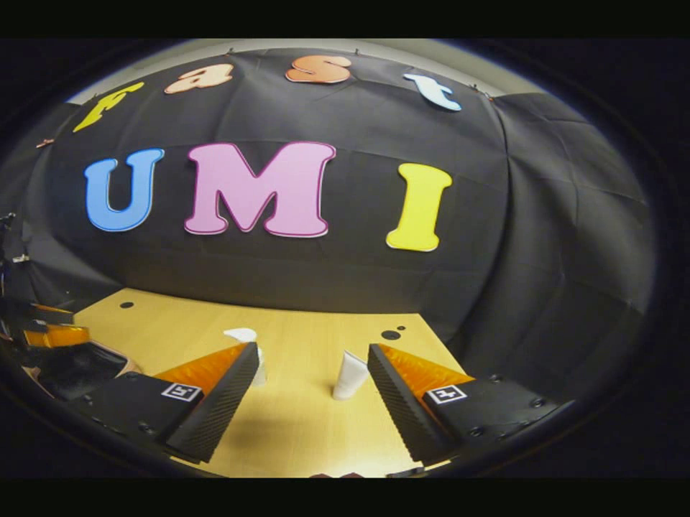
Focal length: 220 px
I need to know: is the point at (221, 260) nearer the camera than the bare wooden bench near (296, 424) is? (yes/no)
No
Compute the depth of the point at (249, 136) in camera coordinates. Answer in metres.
The camera is 0.418 m from the point at (249, 136).
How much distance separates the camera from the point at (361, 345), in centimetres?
52.0 cm from the camera.
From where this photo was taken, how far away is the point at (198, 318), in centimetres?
It's about 50.9 cm away.
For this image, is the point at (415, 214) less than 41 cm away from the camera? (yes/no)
No
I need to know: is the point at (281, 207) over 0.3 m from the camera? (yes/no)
Yes
